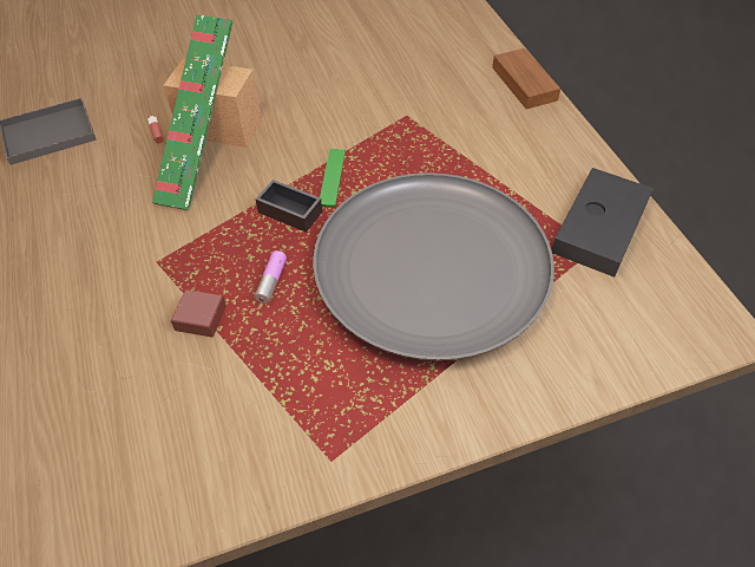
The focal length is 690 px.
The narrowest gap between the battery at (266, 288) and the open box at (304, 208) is 51mm.
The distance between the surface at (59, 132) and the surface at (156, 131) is 143mm.
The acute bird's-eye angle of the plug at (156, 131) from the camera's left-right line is 68 degrees.
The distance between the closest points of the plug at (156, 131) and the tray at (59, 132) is 75mm.
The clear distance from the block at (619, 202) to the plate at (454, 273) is 8mm.
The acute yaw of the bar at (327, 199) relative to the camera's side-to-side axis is 85 degrees.
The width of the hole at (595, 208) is 24mm.
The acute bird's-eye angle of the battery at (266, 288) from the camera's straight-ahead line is 13 degrees.
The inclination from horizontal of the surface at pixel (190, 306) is 0 degrees.
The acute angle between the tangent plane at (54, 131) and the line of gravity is 90 degrees.
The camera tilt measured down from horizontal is 53 degrees.
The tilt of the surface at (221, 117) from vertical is 0 degrees.
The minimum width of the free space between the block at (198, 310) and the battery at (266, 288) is 33mm.
